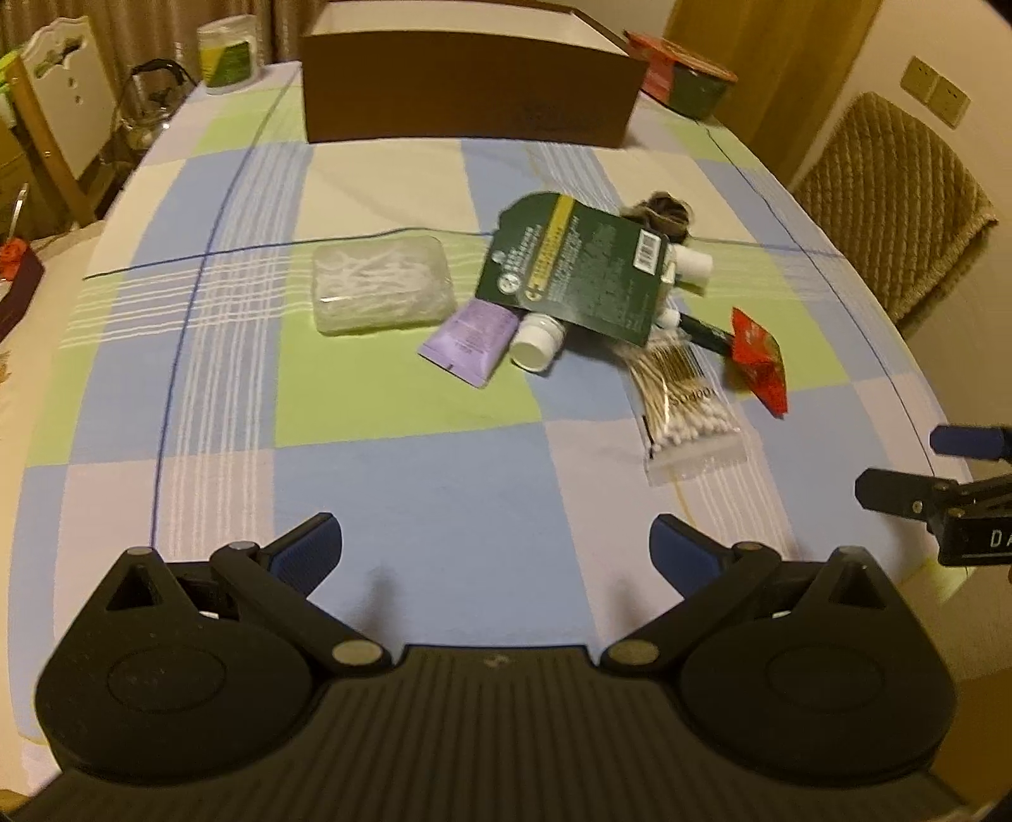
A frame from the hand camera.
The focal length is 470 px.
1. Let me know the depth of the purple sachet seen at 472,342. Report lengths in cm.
about 27.5 cm
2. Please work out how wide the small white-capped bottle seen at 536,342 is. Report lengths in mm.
about 27 mm
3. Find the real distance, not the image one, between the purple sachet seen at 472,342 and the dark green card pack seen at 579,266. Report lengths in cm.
about 8.2 cm
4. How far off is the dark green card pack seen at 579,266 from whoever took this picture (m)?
about 0.280 m
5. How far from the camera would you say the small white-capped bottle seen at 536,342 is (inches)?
about 10.4 in
